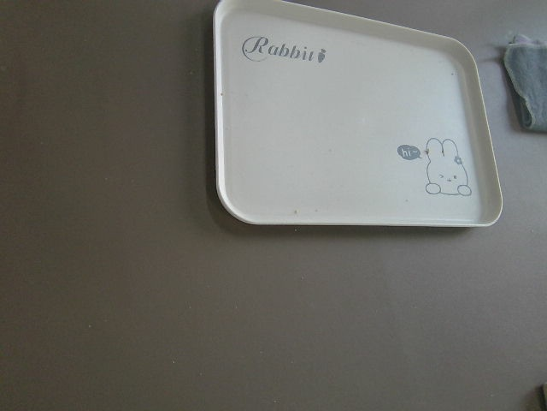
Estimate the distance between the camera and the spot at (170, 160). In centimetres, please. 32.4 cm
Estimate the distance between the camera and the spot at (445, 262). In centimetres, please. 39.3 cm
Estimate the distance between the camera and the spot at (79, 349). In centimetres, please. 27.1 cm
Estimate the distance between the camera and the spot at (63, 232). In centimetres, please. 28.5 cm
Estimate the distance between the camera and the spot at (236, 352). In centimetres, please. 30.5 cm
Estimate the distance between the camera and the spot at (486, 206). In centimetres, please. 42.6 cm
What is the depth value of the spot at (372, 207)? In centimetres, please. 37.8 cm
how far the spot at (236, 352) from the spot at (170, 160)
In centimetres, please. 16.0 cm
